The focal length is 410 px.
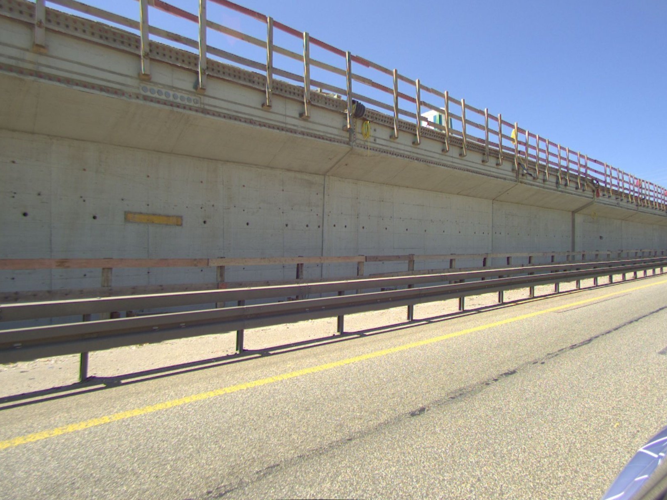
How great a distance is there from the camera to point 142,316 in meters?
7.10

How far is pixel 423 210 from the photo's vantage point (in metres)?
15.2

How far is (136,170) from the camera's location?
8510 mm

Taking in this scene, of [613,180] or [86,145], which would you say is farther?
[613,180]

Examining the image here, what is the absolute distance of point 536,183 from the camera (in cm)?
1912

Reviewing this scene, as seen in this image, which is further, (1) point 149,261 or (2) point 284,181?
(2) point 284,181

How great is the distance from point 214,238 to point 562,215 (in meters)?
21.5

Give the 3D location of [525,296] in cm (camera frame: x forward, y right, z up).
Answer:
(1235, 562, -132)

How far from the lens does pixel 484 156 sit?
627 inches

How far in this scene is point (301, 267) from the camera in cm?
953

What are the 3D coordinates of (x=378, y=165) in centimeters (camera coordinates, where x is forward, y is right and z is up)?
(1262, 136, 247)

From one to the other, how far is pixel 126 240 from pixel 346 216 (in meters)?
6.28

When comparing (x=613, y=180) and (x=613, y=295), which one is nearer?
(x=613, y=295)

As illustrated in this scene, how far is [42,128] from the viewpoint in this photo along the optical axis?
729 cm

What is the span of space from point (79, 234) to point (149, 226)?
4.37ft

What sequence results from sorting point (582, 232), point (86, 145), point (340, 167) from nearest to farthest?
1. point (86, 145)
2. point (340, 167)
3. point (582, 232)

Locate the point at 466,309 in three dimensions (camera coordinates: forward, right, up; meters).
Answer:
(9.96, 3.15, -1.35)

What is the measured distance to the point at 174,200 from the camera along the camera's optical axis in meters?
9.07

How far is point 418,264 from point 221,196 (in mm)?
7863

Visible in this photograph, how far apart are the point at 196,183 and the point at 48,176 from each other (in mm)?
2861

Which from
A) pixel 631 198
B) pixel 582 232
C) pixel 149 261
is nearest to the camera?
pixel 149 261

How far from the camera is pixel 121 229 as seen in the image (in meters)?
8.31

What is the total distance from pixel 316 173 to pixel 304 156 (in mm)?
1034
